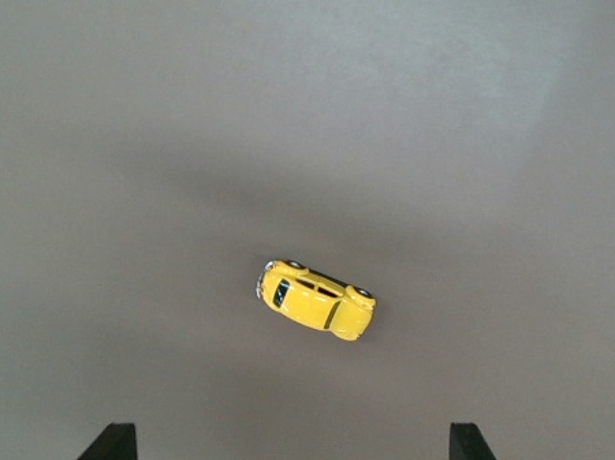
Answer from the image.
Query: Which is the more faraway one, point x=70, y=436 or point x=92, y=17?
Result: Point x=70, y=436 sits farther back.
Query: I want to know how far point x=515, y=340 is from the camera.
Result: Somewhere near 49.6 cm.
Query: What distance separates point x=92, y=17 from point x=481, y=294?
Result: That's roughly 42.6 cm.
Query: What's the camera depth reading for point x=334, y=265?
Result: 49.5 cm from the camera.
